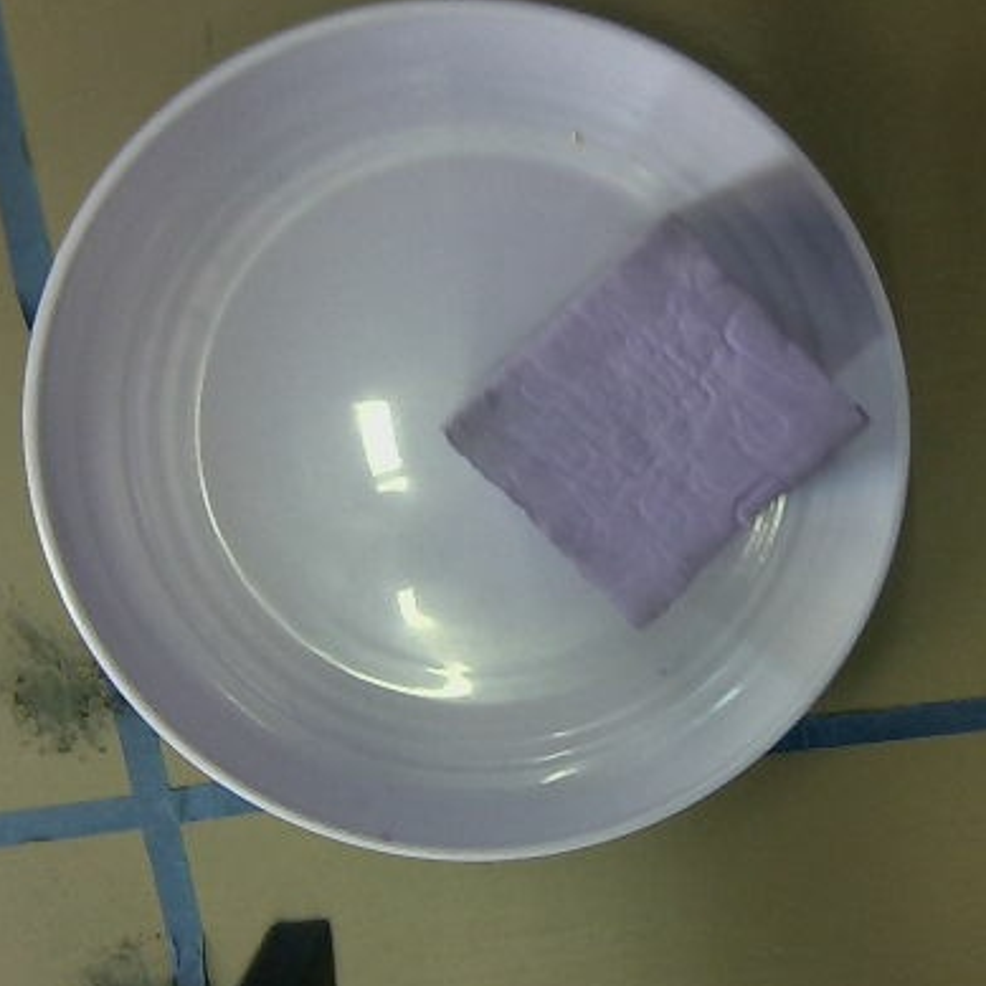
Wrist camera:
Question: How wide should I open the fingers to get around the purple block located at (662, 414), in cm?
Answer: 6.0 cm.

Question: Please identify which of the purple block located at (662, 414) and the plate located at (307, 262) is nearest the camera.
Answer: The purple block.

